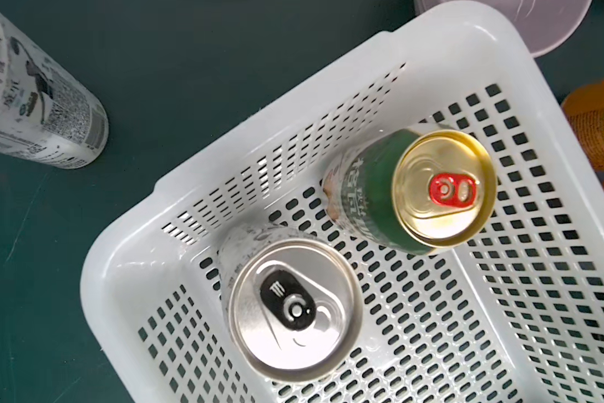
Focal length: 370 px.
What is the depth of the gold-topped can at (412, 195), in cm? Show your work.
True size ~ 5.9 cm
Endpoints: (394, 131), (428, 253)
Size in pixels = sqrt((428 - 394)**2 + (253 - 131)**2) = 127 px
Depth = focal length * true size / size in pixels = 370 * 5.9 / 127 = 17.2 cm
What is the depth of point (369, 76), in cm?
19.0
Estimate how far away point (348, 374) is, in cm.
30.5
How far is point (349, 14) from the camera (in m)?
0.289
